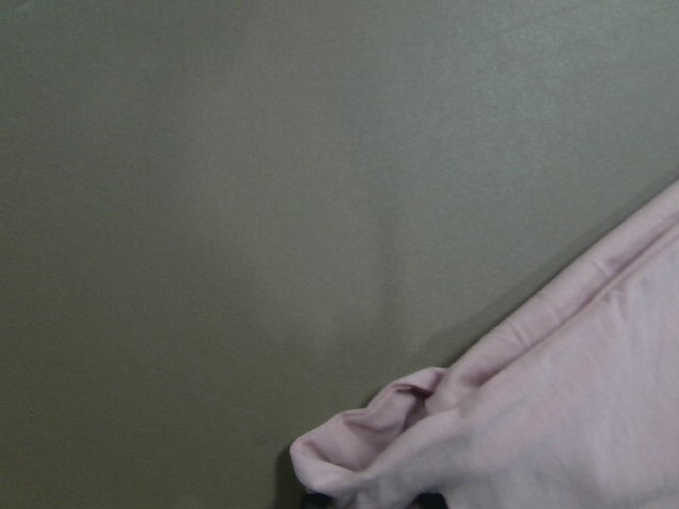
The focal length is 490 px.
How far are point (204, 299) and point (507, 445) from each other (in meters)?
0.110

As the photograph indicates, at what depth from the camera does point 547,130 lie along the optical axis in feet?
0.625

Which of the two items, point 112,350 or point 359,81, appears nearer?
point 112,350

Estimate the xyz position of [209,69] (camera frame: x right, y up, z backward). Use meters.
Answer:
(-0.046, 0.066, -0.172)

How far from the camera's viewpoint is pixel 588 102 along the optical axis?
0.194 metres

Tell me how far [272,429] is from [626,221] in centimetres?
15.3

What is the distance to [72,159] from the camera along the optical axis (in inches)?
6.40

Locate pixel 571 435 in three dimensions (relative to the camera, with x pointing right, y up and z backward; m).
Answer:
(0.078, -0.060, -0.166)

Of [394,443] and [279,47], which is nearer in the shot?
[394,443]

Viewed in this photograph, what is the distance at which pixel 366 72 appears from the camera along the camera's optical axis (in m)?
0.181

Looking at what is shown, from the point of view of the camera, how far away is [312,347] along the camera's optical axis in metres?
0.168

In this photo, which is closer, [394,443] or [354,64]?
[394,443]

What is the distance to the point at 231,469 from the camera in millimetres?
160

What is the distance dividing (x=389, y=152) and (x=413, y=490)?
0.374ft

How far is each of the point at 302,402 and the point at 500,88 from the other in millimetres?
137

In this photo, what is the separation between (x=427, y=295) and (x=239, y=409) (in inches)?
2.96

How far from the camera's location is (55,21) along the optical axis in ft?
0.544

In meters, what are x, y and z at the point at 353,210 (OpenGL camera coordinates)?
(0.005, 0.017, -0.175)

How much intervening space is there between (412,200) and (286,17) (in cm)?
8.0

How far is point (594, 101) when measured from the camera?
195 millimetres

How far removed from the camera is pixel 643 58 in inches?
7.89
